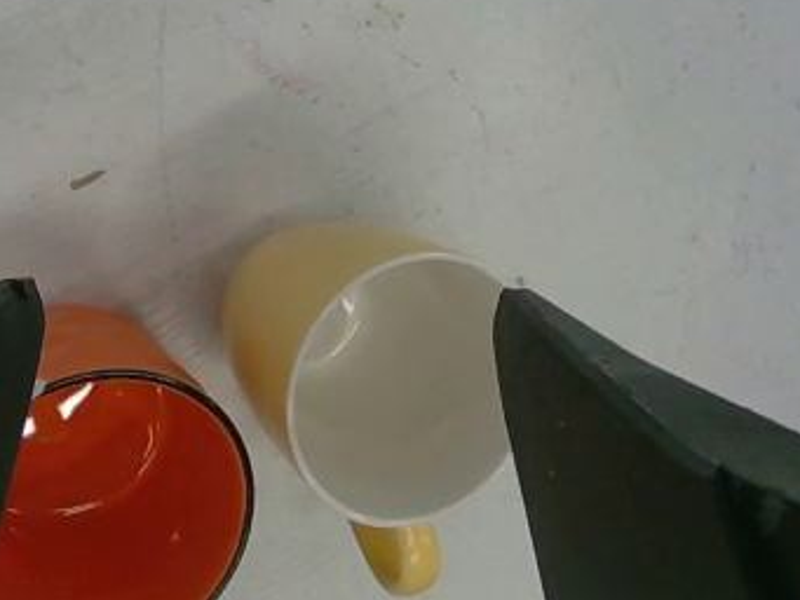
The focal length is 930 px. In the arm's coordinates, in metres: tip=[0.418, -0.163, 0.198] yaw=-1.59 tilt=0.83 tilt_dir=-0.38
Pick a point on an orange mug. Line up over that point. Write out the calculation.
Orange mug: at (111, 530)
Going straight down, the gripper lands at: (97, 185)
Gap right in the image ≈ -0.002 m
Gap up in the image ≈ -0.115 m
Image right, in the arm's axes = (cos(yaw), sin(yaw)) = (cos(-1.59), sin(-1.59)) = (-0.019, -1.000)
Image up, in the arm's axes = (-sin(yaw), cos(yaw)) = (1.000, -0.019)
Move = gap right × image right + gap up × image up = -0.002 × (-0.019, -1.000) + (-0.115) × (1.000, -0.019) = (-0.115, 0.004) m
New position = tip + move = (0.418, -0.163) + (-0.115, 0.004) = (0.303, -0.159) m
Length of the move = √((-0.115)² + 0.004²) = 0.115 m
Lined up already (within 0.02 m)? 0.115 ≥ 0.02, so no
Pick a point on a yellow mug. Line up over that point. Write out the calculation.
Yellow mug: at (381, 378)
Going straight down, the gripper lands at: (97, 185)
Gap right in the image ≈ 0.099 m
Gap up in the image ≈ -0.074 m
Image right, in the arm's axes = (cos(yaw), sin(yaw)) = (cos(-1.59), sin(-1.59)) = (-0.019, -1.000)
Image up, in the arm's axes = (-sin(yaw), cos(yaw)) = (1.000, -0.019)
Move = gap right × image right + gap up × image up = 0.099 × (-0.019, -1.000) + (-0.074) × (1.000, -0.019) = (-0.076, -0.098) m
New position = tip + move = (0.418, -0.163) + (-0.076, -0.098) = (0.342, -0.261) m
Length of the move = √((-0.076)² + (-0.098)²) = 0.124 m
Lined up already (within 0.02 m)? 0.124 ≥ 0.02, so no
